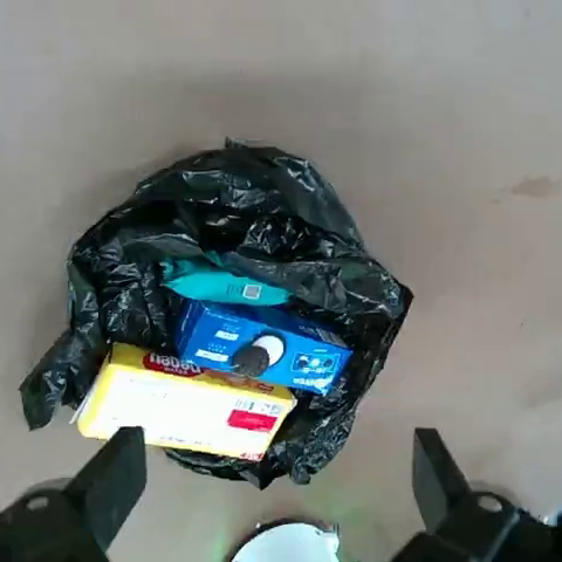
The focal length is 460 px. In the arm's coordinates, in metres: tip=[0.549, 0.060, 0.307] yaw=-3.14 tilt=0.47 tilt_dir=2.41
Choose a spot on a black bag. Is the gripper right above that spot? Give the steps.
Black bag: pixel (255, 207)
Where the gripper would land: (198, 243)
Offset right in the picture: about 0.049 m
Offset up in the picture: about 0.018 m
Picture right, in the arm's axes = (cos(yaw), sin(yaw)) = (cos(-3.14), sin(-3.14)) = (-1.000, -0.002)
Picture up, in the arm's axes = (-sin(yaw), cos(yaw)) = (0.002, -1.000)
Move = offset right * picture right + offset up * picture up = 0.049 * (-1.000, -0.002) + 0.018 * (0.002, -1.000) = (-0.049, -0.018) m
Goal = tip + move = (0.549, 0.060) + (-0.049, -0.018) = (0.500, 0.042) m
Length of the move = sqrt((-0.049)^2 + (-0.018)^2) = 0.052 m
Lined up (within 0.02 m)? 0.052 >= 0.02, so no
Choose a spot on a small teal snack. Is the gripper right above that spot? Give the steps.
Small teal snack: pixel (196, 280)
Where the gripper would land: (198, 243)
Offset right in the picture: about -0.001 m
Offset up in the picture: about -0.051 m
Picture right, in the arm's axes = (cos(yaw), sin(yaw)) = (cos(-3.14), sin(-3.14)) = (-1.000, -0.002)
Picture up, in the arm's axes = (-sin(yaw), cos(yaw)) = (0.002, -1.000)
Move = offset right * picture right + offset up * picture up = -0.001 * (-1.000, -0.002) + (-0.051) * (0.002, -1.000) = (0.001, 0.051) m
Goal = tip + move = (0.549, 0.060) + (0.001, 0.051) = (0.550, 0.111) m
Length of the move = sqrt(0.001^2 + 0.051^2) = 0.051 m
Lined up (within 0.02 m)? 0.051 >= 0.02, so no
